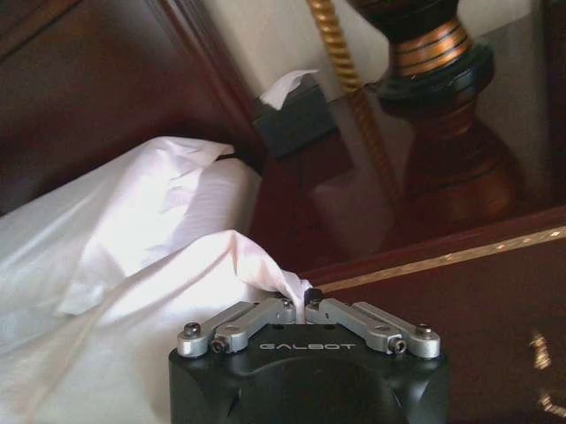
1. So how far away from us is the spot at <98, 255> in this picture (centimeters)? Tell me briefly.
The spot at <98, 255> is at a depth of 49 centimeters.
